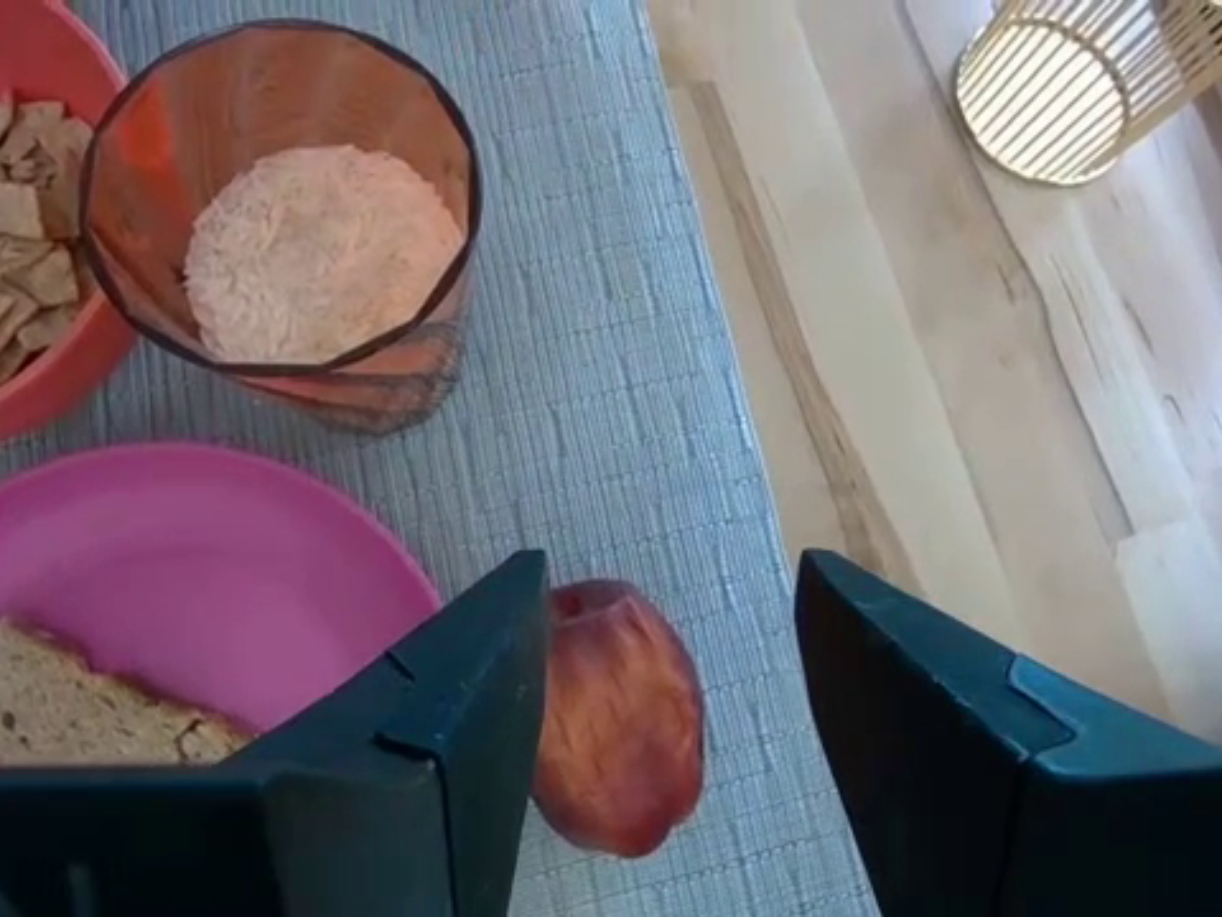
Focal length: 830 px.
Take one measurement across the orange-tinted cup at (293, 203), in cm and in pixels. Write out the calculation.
Physical size ≈ 9.2 cm
Endpoints: (103, 121), (467, 280)
Size in pixels = √((467 − 103)² + (280 − 121)²) = 397 px
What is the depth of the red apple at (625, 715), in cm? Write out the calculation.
Physical size ≈ 7.5 cm
Endpoints: (612, 854), (637, 592)
Size in pixels = √((637 − 612)² + (854 − 592)²) = 263 px
Distance from the camera = focal length × physical size ÷ size in pixels = 830 × 7.5 ÷ 263 = 23.7 cm
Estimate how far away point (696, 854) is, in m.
0.278
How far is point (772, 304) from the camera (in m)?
0.322
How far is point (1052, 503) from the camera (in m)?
0.317
